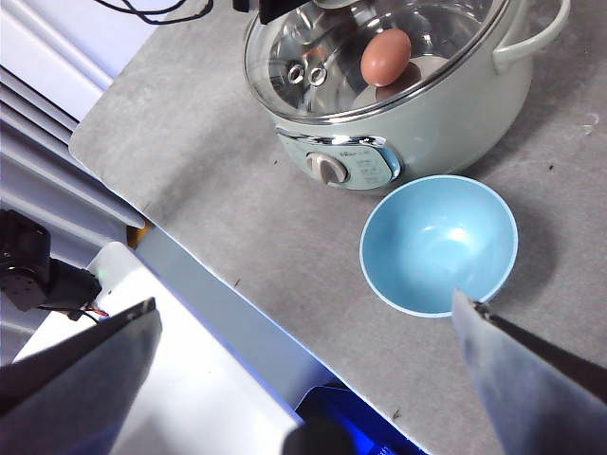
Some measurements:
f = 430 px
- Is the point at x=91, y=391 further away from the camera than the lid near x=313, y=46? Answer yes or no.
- no
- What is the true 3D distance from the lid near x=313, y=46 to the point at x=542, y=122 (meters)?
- 0.233 m
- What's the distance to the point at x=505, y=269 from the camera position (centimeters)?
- 30.4 cm
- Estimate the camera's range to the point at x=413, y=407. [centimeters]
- 34.1 cm
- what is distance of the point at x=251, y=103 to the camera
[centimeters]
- 59.9 cm
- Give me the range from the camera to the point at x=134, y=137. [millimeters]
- 695 mm
